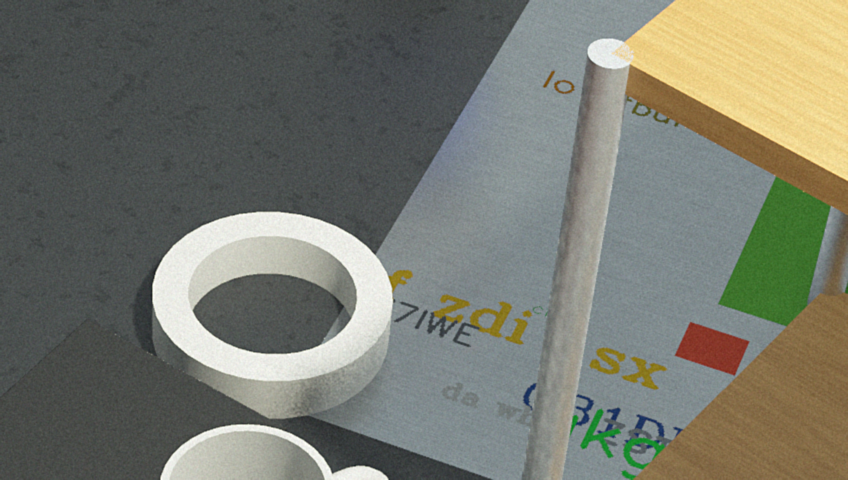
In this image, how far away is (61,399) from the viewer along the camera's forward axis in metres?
1.099

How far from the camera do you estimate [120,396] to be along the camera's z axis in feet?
3.619

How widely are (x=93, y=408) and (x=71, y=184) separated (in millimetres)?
205

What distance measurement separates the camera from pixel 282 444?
1.016 meters

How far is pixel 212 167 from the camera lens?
50.87 inches

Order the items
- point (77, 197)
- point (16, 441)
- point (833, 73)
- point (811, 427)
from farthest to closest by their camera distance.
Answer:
1. point (77, 197)
2. point (811, 427)
3. point (16, 441)
4. point (833, 73)

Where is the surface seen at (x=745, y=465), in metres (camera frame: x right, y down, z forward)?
(0.139, 0.098, 1.159)

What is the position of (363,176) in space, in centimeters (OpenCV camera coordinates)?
(-2.9, -3.1, 129.6)

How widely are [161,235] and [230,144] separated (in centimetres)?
7.3

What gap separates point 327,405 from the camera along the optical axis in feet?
3.872

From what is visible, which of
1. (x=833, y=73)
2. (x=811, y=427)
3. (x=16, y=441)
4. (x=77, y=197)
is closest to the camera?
(x=833, y=73)

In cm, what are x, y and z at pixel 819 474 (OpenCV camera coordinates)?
(17.1, 10.2, 115.8)

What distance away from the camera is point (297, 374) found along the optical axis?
3.815 feet

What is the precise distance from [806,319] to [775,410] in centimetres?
6.2

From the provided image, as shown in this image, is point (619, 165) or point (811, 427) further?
point (619, 165)

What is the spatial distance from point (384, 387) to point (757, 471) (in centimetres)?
17.0

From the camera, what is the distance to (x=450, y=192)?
1292 mm

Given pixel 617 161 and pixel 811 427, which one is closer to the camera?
pixel 811 427

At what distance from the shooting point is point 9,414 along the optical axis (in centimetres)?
109.1

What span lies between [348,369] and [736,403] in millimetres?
173

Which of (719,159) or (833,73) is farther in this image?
(719,159)

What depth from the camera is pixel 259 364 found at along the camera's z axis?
3.824 feet

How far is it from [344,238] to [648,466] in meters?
0.181
